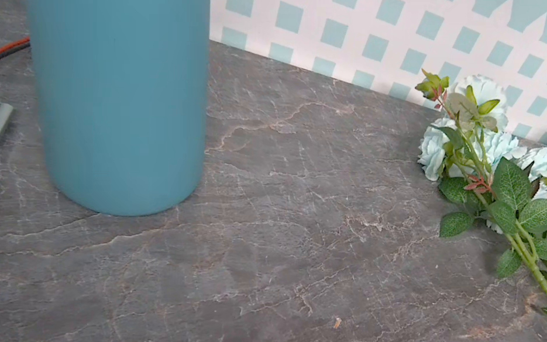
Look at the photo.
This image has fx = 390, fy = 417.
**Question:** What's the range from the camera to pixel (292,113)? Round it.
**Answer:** 18 in

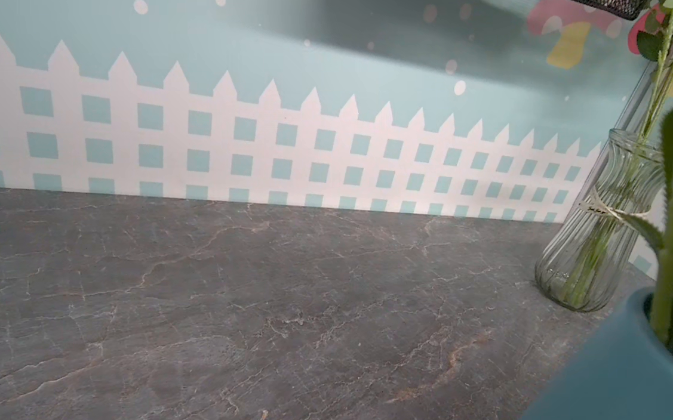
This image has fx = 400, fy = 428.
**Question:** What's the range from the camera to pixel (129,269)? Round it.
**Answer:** 16 in

